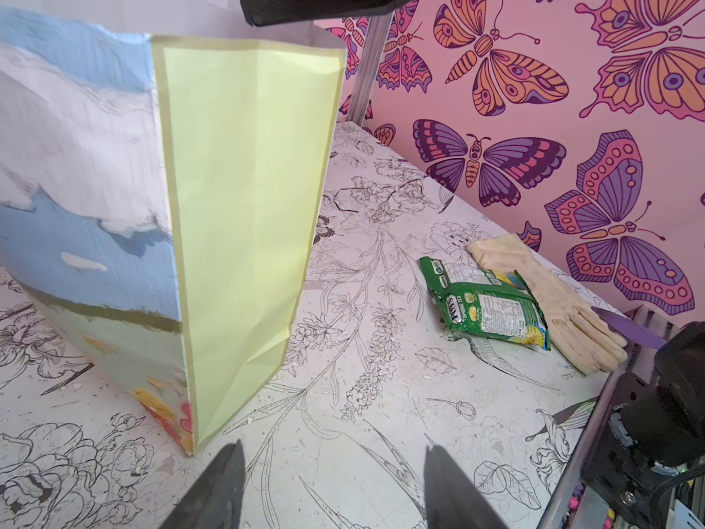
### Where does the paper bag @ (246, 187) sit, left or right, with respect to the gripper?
Left.

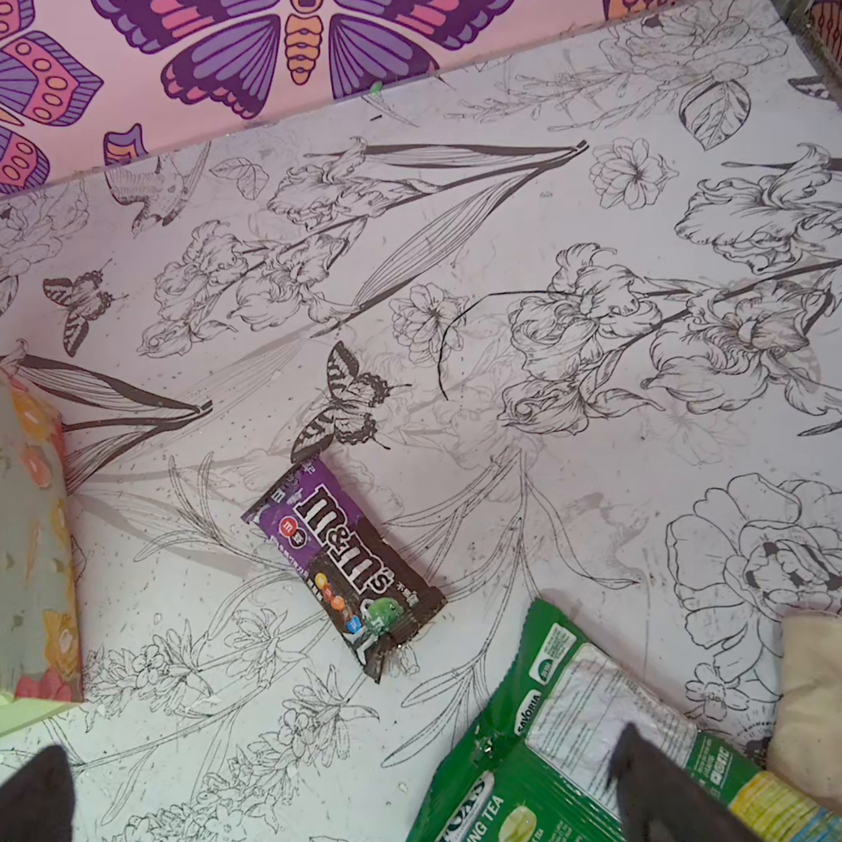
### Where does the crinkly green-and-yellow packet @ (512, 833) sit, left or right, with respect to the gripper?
Right.

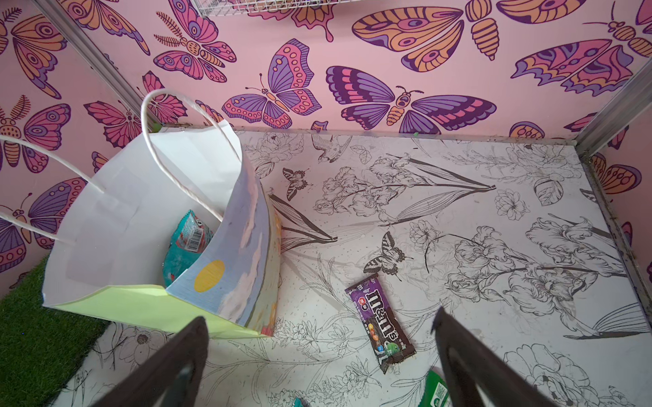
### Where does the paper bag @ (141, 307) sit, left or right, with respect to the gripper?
Left.

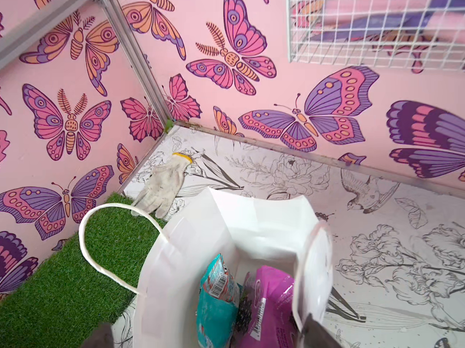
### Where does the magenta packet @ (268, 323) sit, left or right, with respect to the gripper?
Right.

